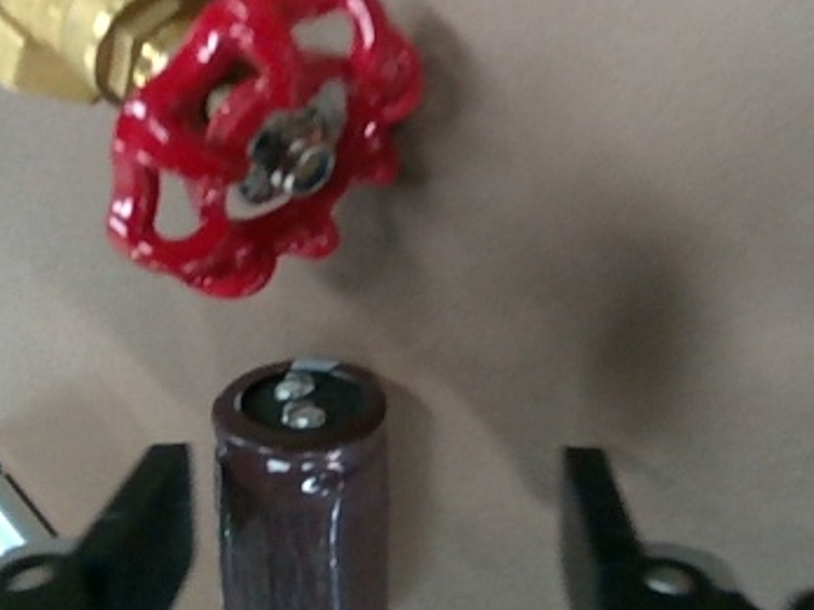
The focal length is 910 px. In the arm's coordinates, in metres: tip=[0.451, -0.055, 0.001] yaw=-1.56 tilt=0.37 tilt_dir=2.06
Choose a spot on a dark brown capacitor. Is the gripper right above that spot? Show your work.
Dark brown capacitor: at (300, 424)
Where the gripper would land: (373, 518)
Offset right in the picture: about -0.007 m
Offset up in the picture: about 0.025 m
Picture right, in the arm's axes = (cos(yaw), sin(yaw)) = (cos(-1.56), sin(-1.56)) = (0.011, -1.000)
Picture up, in the arm's axes = (-sin(yaw), cos(yaw)) = (1.000, 0.011)
Move = offset right * picture right + offset up * picture up = -0.007 * (0.011, -1.000) + 0.025 * (1.000, 0.011) = (0.025, 0.007) m
Goal = tip + move = (0.451, -0.055) + (0.025, 0.007) = (0.476, -0.048) m
Distance to move = sqrt(0.025^2 + 0.007^2) = 0.026 m
Lined up (within 0.02 m)? 0.026 >= 0.02, so no
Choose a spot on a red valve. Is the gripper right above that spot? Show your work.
Red valve: at (300, 129)
Where the gripper would land: (373, 518)
Offset right in the picture: about 0.003 m
Offset up in the picture: about 0.078 m
Picture right, in the arm's axes = (cos(yaw), sin(yaw)) = (cos(-1.56), sin(-1.56)) = (0.011, -1.000)
Picture up, in the arm's axes = (-sin(yaw), cos(yaw)) = (1.000, 0.011)
Move = offset right * picture right + offset up * picture up = 0.003 * (0.011, -1.000) + 0.078 * (1.000, 0.011) = (0.078, -0.002) m
Goal = tip + move = (0.451, -0.055) + (0.078, -0.002) = (0.529, -0.057) m
Distance to move = sqrt(0.078^2 + (-0.002)^2) = 0.078 m
Lined up (within 0.02 m)? 0.078 >= 0.02, so no
